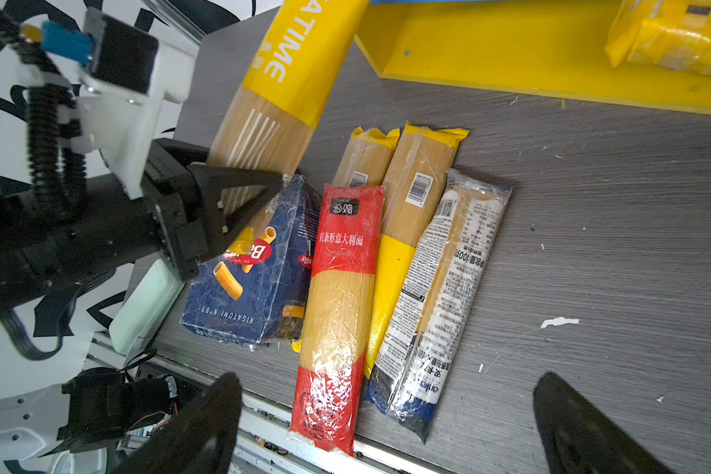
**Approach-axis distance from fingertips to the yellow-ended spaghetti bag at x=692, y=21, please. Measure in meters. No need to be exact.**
Roughly 0.12m

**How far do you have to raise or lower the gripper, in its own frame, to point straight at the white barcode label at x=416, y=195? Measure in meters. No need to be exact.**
Down 0.06m

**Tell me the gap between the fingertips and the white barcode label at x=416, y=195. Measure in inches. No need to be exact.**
Roughly 12in

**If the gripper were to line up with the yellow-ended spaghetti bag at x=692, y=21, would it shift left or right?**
Right

